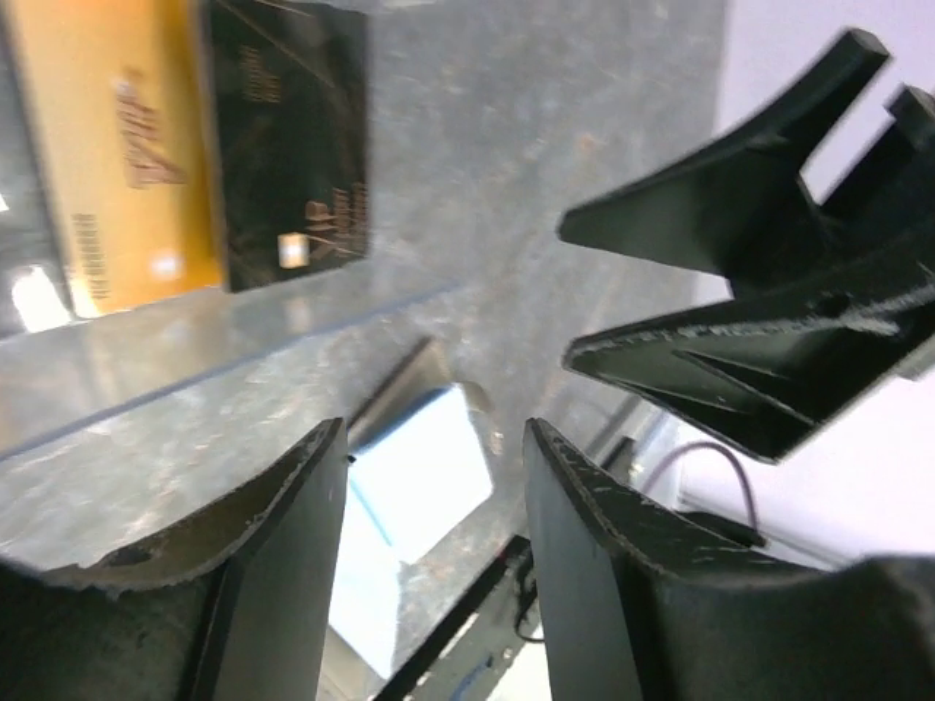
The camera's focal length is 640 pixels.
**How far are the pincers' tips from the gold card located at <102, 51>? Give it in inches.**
Approximately 5 inches.

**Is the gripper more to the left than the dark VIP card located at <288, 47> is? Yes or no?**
no

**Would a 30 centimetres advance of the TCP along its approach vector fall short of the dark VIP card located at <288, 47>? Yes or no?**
no

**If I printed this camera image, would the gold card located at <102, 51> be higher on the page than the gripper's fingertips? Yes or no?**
Yes.

